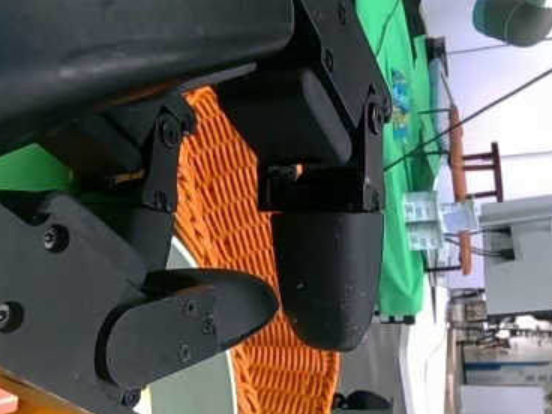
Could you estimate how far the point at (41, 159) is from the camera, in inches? 12.2 in.
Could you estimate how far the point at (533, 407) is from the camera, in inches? 202.8 in.
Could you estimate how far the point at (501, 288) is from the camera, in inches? 52.1 in.
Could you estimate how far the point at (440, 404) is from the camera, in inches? 58.2 in.
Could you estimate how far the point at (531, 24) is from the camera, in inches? 53.0 in.
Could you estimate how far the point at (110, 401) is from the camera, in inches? 3.8 in.
